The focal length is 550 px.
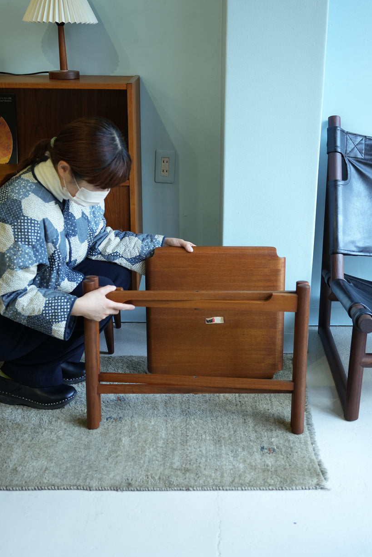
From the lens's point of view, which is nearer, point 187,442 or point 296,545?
point 296,545

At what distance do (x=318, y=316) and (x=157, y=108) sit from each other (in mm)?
1065

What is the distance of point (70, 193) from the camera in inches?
59.8

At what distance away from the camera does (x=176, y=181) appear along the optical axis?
7.31 ft

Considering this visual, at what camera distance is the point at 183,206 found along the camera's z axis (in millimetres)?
2261

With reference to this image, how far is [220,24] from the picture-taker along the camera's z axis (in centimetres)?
203

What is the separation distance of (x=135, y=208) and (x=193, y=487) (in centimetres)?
100

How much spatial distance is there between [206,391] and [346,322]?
954 mm

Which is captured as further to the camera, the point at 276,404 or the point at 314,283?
the point at 314,283

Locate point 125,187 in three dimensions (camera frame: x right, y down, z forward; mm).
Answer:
(-216, -327, 1980)

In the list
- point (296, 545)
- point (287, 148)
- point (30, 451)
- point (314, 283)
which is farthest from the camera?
point (314, 283)

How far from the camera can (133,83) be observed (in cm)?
191

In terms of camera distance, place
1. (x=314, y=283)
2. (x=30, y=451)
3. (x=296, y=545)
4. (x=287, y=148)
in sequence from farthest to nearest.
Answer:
(x=314, y=283) → (x=287, y=148) → (x=30, y=451) → (x=296, y=545)

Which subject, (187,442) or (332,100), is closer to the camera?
(187,442)

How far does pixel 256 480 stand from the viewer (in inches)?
56.3

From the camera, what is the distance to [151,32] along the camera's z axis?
205cm

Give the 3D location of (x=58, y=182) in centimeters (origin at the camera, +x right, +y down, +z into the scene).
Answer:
(-35, -26, 151)

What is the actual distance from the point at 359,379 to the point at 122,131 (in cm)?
122

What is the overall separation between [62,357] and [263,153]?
0.95 metres

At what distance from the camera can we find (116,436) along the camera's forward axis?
160cm

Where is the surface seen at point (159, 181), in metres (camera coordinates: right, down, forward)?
(-0.11, -0.39, 2.22)

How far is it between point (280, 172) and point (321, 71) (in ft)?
1.14

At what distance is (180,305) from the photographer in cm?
152
